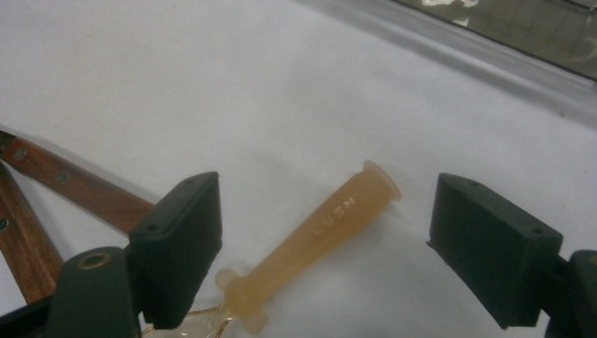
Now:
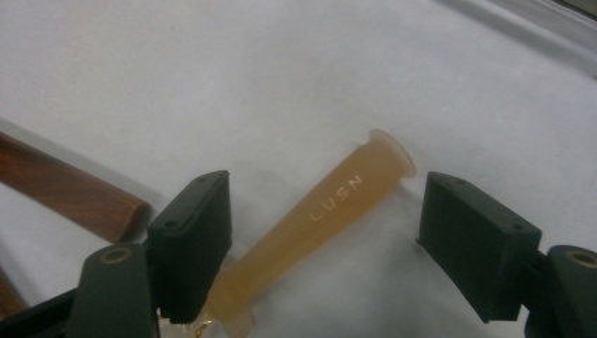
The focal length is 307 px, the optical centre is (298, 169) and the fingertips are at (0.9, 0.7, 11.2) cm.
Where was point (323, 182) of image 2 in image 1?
[324, 204]
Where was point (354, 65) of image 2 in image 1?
[352, 108]
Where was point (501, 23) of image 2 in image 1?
[477, 71]
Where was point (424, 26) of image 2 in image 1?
[411, 75]
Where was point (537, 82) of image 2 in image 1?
[509, 119]
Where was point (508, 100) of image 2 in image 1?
[485, 134]
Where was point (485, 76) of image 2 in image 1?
[463, 115]
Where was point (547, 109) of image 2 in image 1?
[519, 141]
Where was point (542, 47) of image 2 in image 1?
[514, 90]
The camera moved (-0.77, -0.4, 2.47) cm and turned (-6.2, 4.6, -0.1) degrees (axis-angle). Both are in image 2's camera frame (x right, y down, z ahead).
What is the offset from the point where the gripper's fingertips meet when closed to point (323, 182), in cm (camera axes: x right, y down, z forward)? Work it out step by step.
In image 1: (324, 204)
Lens distortion: small
Corrected for the turn = (324, 204) rotated by (6.2, -4.6, 0.1) degrees = (299, 171)
Parallax in x = 299 - 323 = -24 px
Pixels from centre = 299 - 298 = 1 px
Depth = (focal length × move right - pixels from centre × move ahead) / parallax = (307 × (-0.77) - 1 × 2.47) / (-24) = (-236.39 - 2.47) / (-24) = -238.86 / (-24) = 10.0 cm
Right of the camera = (x - centre x) × depth / focal length = (323 - 298) × 10.0 / 307 = 0.8 cm
Down from the camera = (y - centre y) × depth / focal length = (182 - 169) × 10.0 / 307 = 0.4 cm
Offset = (right, down, depth) - fingertips = (0.8, 0.4, 10.0) - (0.9, 0.7, 11.2) = (-0.1, -0.3, -1.2) cm
Between the fingers? yes
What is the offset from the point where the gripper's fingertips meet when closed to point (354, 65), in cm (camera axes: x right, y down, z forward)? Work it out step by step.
In image 1: (352, 108)
Lens distortion: small
Corrected for the turn = (352, 108) rotated by (6.2, -4.6, 0.1) degrees = (328, 74)
Parallax in x = 328 - 354 = -26 px
Pixels from centre = 328 - 298 = 30 px
Depth = (focal length × move right - pixels from centre × move ahead) / parallax = (307 × (-0.77) - 30 × 2.47) / (-26) = (-236.39 - 74.1) / (-26) = -310.49 / (-26) = 11.9 cm
Right of the camera = (x - centre x) × depth / focal length = (354 - 298) × 11.9 / 307 = 2.2 cm
Down from the camera = (y - centre y) × depth / focal length = (65 - 169) × 11.9 / 307 = -4.0 cm
Offset = (right, down, depth) - fingertips = (2.2, -4.0, 11.9) - (0.9, 0.7, 11.2) = (1.3, -4.7, 0.7) cm
Between the fingers? no
